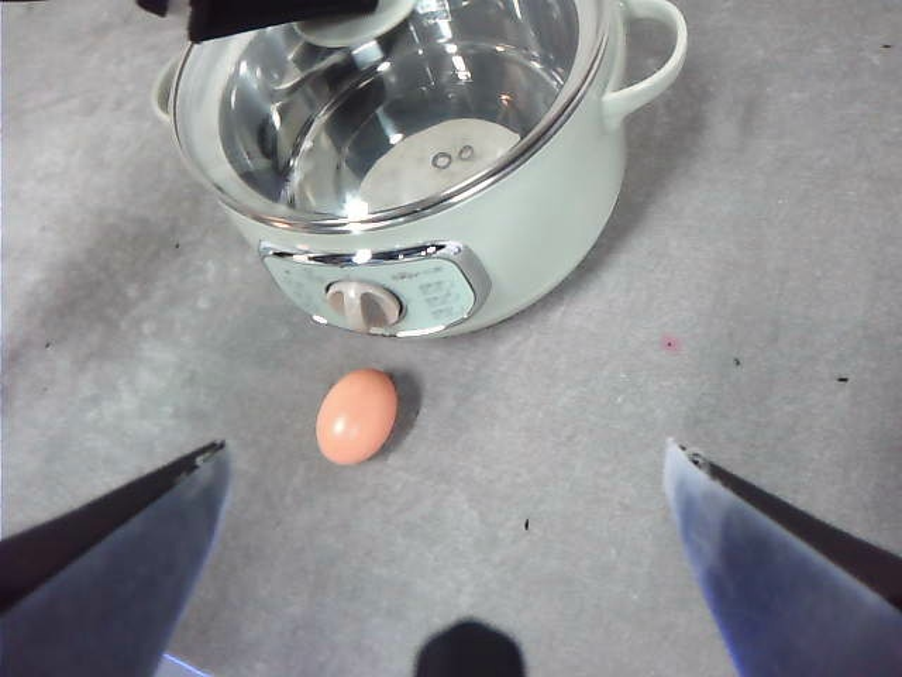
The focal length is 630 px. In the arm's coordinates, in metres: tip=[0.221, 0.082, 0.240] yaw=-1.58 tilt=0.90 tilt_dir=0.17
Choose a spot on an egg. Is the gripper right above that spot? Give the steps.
Egg: pixel (355, 419)
Going straight down, the gripper lands at: (554, 600)
Offset right in the picture ≈ -0.102 m
Offset up in the picture ≈ 0.092 m
Picture right, in the arm's axes = (cos(yaw), sin(yaw)) = (cos(-1.58), sin(-1.58)) = (-0.009, -1.000)
Picture up, in the arm's axes = (-sin(yaw), cos(yaw)) = (1.000, -0.009)
Move = offset right * picture right + offset up * picture up = -0.102 * (-0.009, -1.000) + 0.092 * (1.000, -0.009) = (0.093, 0.101) m
New position = tip + move = (0.221, 0.082) + (0.093, 0.101) = (0.314, 0.183) m
Length of the move = sqrt(0.093^2 + 0.101^2) = 0.137 m
Lined up (within 0.02 m)? 0.137 >= 0.02, so no
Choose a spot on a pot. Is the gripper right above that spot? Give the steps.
Pot: pixel (415, 161)
Going straight down, the gripper lands at: (554, 600)
Offset right in the picture ≈ -0.077 m
Offset up in the picture ≈ 0.285 m
Picture right, in the arm's axes = (cos(yaw), sin(yaw)) = (cos(-1.58), sin(-1.58)) = (-0.009, -1.000)
Picture up, in the arm's axes = (-sin(yaw), cos(yaw)) = (1.000, -0.009)
Move = offset right * picture right + offset up * picture up = -0.077 * (-0.009, -1.000) + 0.285 * (1.000, -0.009) = (0.286, 0.074) m
New position = tip + move = (0.221, 0.082) + (0.286, 0.074) = (0.507, 0.156) m
Length of the move = sqrt(0.286^2 + 0.074^2) = 0.295 m
Lined up (within 0.02 m)? 0.295 >= 0.02, so no
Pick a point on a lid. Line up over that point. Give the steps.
Lid: pixel (361, 134)
Going straight down, the gripper lands at: (554, 600)
Offset right in the picture ≈ -0.112 m
Offset up in the picture ≈ 0.303 m
Picture right, in the arm's axes = (cos(yaw), sin(yaw)) = (cos(-1.58), sin(-1.58)) = (-0.009, -1.000)
Picture up, in the arm's axes = (-sin(yaw), cos(yaw)) = (1.000, -0.009)
Move = offset right * picture right + offset up * picture up = -0.112 * (-0.009, -1.000) + 0.303 * (1.000, -0.009) = (0.304, 0.109) m
New position = tip + move = (0.221, 0.082) + (0.304, 0.109) = (0.525, 0.191) m
Length of the move = sqrt(0.304^2 + 0.109^2) = 0.323 m
Lined up before the move (within 0.02 m)? 0.323 >= 0.02, so no
